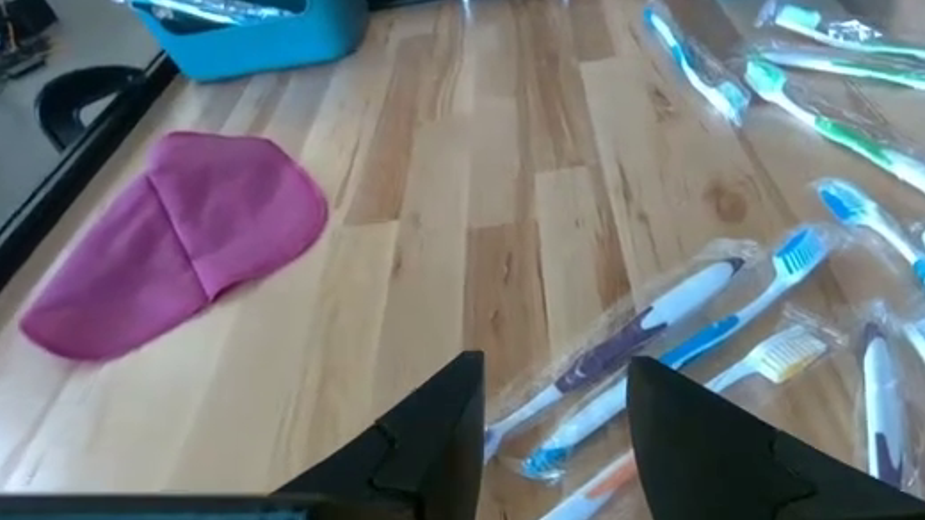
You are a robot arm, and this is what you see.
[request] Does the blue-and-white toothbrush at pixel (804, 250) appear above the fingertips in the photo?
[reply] Yes.
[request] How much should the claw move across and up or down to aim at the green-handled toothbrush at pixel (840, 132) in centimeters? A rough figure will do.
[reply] About 19 cm to the right and 3 cm up.
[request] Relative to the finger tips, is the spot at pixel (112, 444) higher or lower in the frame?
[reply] In the frame, the spot at pixel (112, 444) appears lower than the finger tips.
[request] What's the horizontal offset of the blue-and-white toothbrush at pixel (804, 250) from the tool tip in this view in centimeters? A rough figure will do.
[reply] Best guess: 13 cm to the right.
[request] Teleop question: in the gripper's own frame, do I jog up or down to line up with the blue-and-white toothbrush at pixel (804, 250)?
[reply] In the tool frame, the vertical direction toward the blue-and-white toothbrush at pixel (804, 250) is down.
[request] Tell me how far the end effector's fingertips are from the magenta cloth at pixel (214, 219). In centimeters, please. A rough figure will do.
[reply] Something like 35 cm.
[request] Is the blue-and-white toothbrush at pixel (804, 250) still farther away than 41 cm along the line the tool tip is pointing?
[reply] no
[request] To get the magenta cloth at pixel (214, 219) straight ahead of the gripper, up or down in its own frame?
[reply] For pointing at the magenta cloth at pixel (214, 219), the required vertical shift in the end effector's frame is down.
